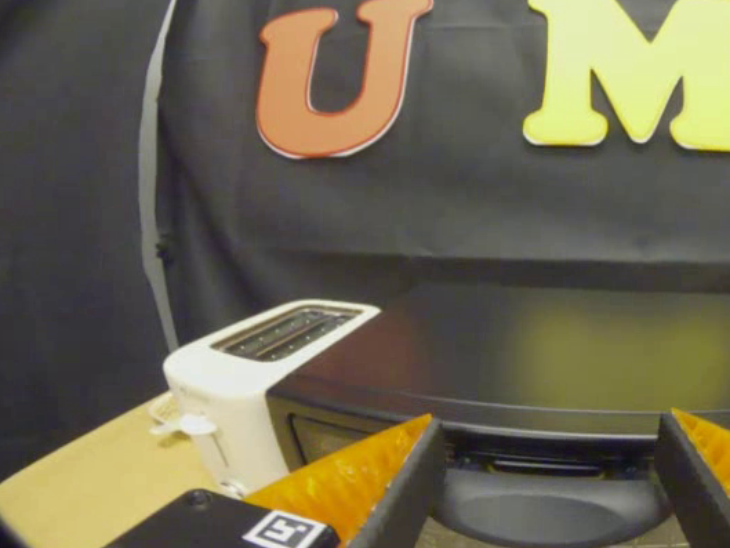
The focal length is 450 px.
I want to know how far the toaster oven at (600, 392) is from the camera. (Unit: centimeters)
About 16.8 cm from the camera.
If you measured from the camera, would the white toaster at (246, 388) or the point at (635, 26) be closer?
The white toaster at (246, 388), it seems.
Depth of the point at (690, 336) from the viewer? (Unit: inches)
Roughly 8.2 in from the viewpoint.
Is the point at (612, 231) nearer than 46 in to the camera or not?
Yes
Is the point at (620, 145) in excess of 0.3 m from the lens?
Yes
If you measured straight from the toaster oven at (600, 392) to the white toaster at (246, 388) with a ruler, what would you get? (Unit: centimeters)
About 20.5 cm, straight-line.
